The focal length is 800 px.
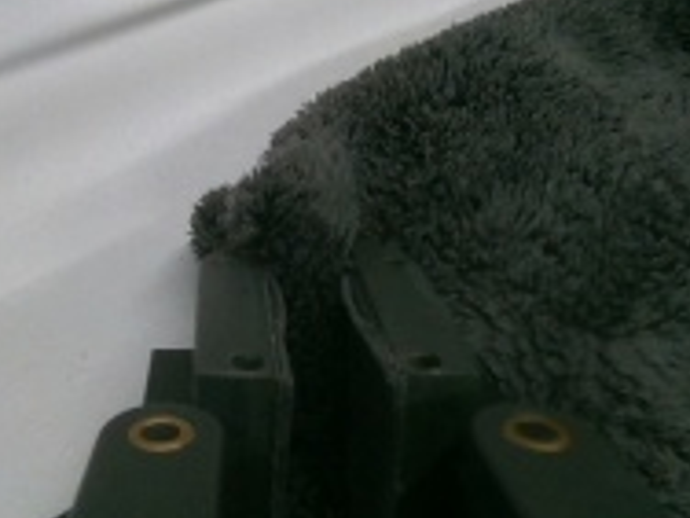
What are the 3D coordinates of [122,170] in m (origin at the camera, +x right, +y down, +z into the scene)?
(-0.036, -0.014, 0.126)

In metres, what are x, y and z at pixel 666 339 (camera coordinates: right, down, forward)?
(0.039, 0.010, 0.105)

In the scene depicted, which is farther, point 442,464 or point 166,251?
point 166,251

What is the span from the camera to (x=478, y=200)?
4.19 inches

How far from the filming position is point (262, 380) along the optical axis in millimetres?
76

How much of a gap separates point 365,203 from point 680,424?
0.045 meters

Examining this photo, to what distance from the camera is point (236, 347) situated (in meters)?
0.079

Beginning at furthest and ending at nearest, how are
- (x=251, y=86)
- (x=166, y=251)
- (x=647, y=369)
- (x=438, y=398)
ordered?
(x=251, y=86) > (x=166, y=251) > (x=647, y=369) > (x=438, y=398)

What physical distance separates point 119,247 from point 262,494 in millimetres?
55

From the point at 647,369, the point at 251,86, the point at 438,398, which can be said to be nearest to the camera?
the point at 438,398

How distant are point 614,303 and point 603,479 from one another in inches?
1.69

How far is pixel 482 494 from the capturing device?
0.224 ft

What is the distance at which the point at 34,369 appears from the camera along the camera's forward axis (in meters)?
0.107

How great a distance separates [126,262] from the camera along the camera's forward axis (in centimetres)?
11.9

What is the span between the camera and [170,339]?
4.56 inches

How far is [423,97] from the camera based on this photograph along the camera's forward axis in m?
0.107

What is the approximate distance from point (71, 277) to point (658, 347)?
3.14 inches

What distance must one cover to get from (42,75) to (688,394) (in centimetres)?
10.7

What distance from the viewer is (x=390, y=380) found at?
75 mm

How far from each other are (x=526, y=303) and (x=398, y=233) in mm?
18

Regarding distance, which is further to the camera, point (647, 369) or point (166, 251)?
point (166, 251)

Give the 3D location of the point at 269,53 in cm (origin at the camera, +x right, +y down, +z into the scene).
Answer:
(-1.4, -3.8, 14.8)

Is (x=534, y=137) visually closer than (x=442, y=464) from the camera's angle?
No
